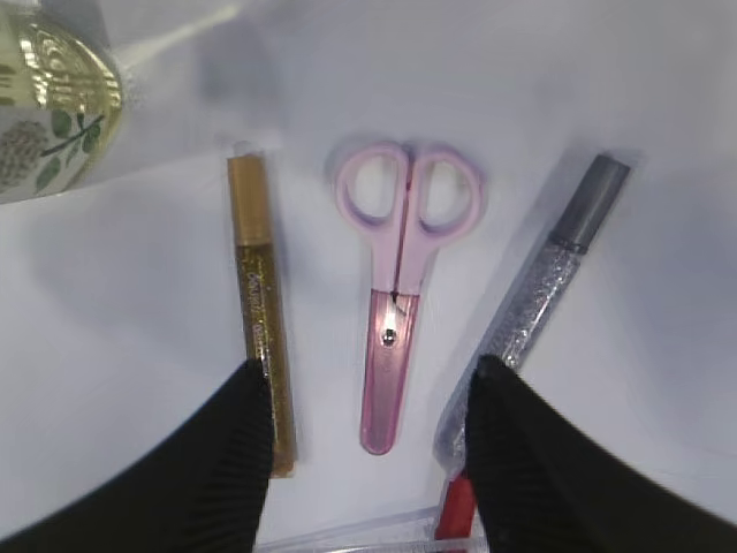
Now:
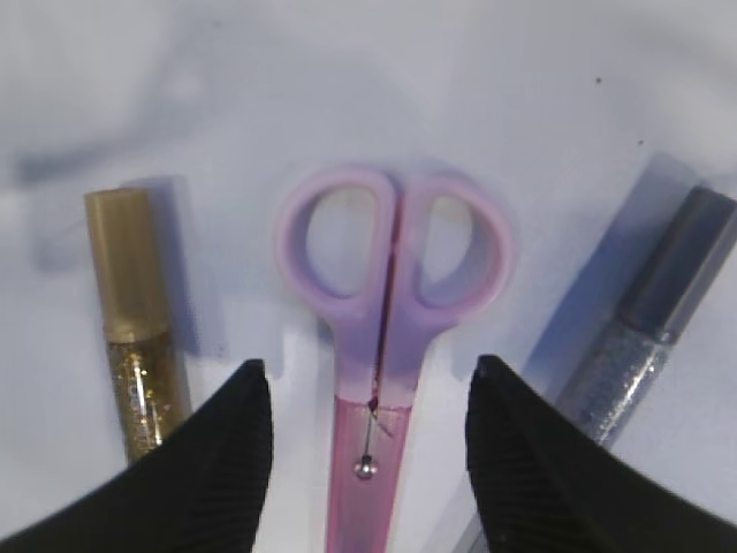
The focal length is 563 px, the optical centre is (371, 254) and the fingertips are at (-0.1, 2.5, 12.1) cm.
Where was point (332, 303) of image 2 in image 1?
[369, 229]
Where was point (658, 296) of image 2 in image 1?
[573, 223]
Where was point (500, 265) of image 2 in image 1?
[474, 207]
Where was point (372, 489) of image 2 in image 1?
[393, 351]
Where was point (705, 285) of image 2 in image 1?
[603, 215]
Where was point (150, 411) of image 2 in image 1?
[259, 289]
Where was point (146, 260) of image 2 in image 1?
[260, 198]
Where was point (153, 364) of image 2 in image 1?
[262, 261]
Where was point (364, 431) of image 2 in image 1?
[388, 312]
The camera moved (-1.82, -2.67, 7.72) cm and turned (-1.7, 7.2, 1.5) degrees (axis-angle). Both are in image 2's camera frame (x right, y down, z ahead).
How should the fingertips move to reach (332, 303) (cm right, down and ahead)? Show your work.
Match in image 1: (369, 229)
Lens distortion: small
Without the rotation = (369, 229) rotated by (1.7, -7.2, -1.5) degrees = (297, 213)
Disparity in y = 213 − 303 = -90 px
Pixels from centre = 213 − 254 = -41 px
Depth = (focal length × move down − pixels from centre × move ahead) ÷ disparity = (563 × (-2.67) − (-41) × 7.72) ÷ (-90) = (-1503.21 − (-316.52)) ÷ (-90) = -1186.69 ÷ (-90) = 13.2 cm
Right of the camera = (x − centre x) × depth ÷ focal length = (332 − 371) × 13.2 ÷ 563 = -0.9 cm
Down from the camera = (y − centre y) × depth ÷ focal length = (303 − 254) × 13.2 ÷ 563 = 1.1 cm
From the fingertips = (right, down, depth) − fingertips = (-0.9, 1.1, 13.2) − (-0.1, 2.5, 12.1) = (-0.8, -1.4, 1.1) cm
Between the fingers? no
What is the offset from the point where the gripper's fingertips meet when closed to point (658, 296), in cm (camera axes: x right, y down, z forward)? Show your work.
Match in image 1: (573, 223)
Lens distortion: small
Without the rotation = (573, 223) rotated by (1.7, -7.2, -1.5) degrees = (495, 203)
Disparity in x = 495 − 658 = -163 px
Pixels from centre = 495 − 371 = 124 px
Depth = (focal length × move right − pixels from centre × move ahead) ÷ disparity = (563 × (-1.82) − 124 × 7.72) ÷ (-163) = (-1024.66 − 957.28) ÷ (-163) = -1981.94 ÷ (-163) = 12.2 cm
Right of the camera = (x − centre x) × depth ÷ focal length = (658 − 371) × 12.2 ÷ 563 = 6.2 cm
Down from the camera = (y − centre y) × depth ÷ focal length = (296 − 254) × 12.2 ÷ 563 = 0.9 cm
From the fingertips = (right, down, depth) − fingertips = (6.2, 0.9, 12.2) − (-0.1, 2.5, 12.1) = (6.3, -1.6, 0.1) cm
Between the fingers? no
